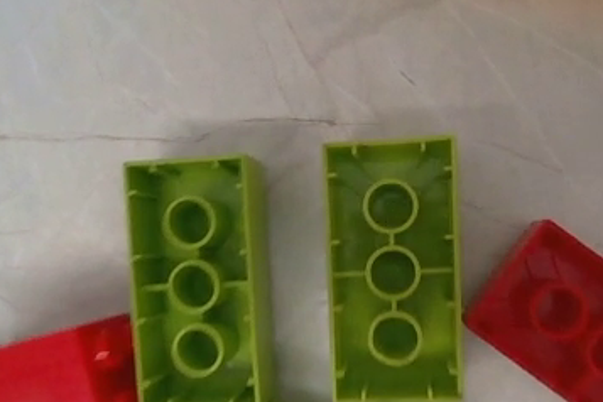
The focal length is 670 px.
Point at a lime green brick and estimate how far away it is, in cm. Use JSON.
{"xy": [200, 237], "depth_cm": 17.3}
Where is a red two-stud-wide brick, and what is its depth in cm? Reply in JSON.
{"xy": [559, 309], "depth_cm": 15.7}
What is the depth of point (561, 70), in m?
0.17
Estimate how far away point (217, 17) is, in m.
0.18
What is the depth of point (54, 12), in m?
0.19
